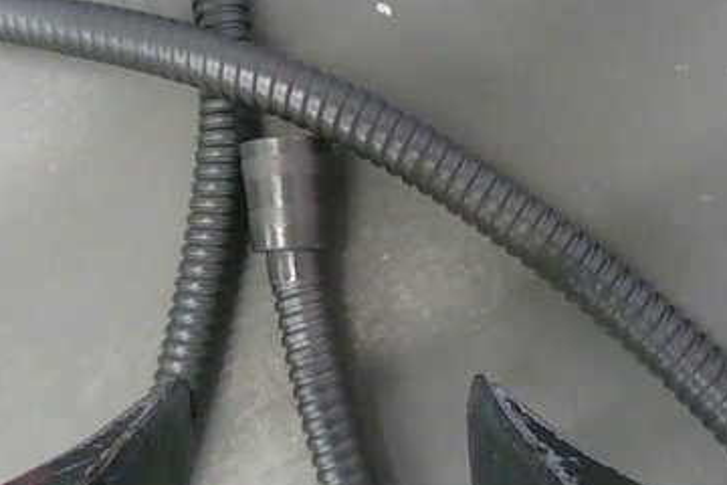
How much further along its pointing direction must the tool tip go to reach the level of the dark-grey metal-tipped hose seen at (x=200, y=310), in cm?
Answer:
I'd say 4.0 centimeters.
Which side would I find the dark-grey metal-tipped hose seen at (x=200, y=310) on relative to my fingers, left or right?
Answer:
I'm going with left.
